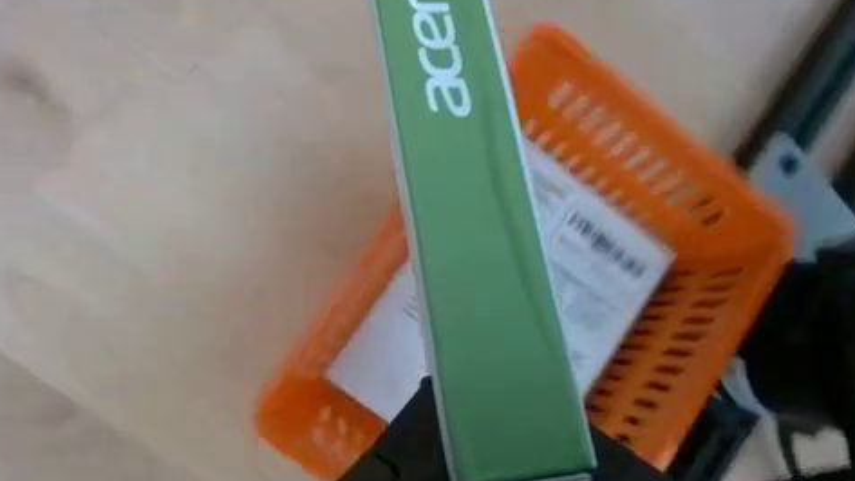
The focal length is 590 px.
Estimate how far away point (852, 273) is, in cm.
16.6
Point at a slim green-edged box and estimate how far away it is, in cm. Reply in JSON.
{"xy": [516, 433], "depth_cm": 6.6}
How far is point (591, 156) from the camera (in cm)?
21.6
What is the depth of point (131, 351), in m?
0.20
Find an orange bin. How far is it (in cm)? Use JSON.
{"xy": [595, 125], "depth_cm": 20.4}
